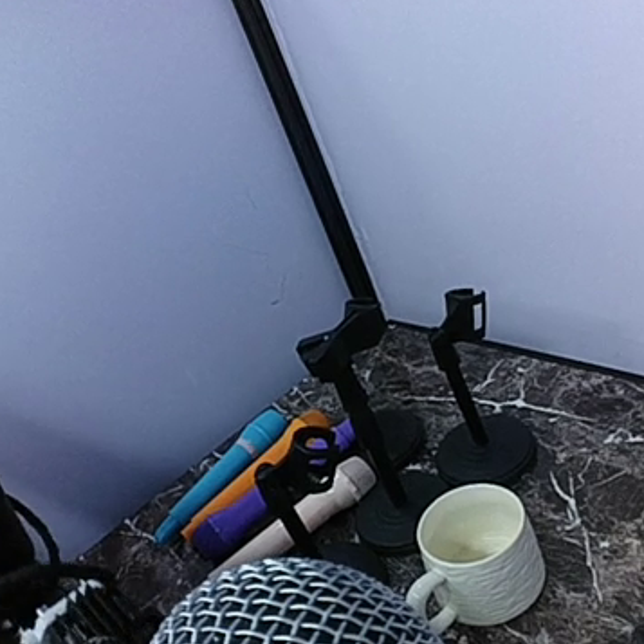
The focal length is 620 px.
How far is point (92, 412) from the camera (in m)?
0.80
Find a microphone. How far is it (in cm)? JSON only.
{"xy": [260, 433], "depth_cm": 79.7}
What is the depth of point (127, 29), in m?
0.72
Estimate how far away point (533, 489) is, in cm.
60.7
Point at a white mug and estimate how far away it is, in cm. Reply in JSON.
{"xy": [486, 574], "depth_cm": 45.6}
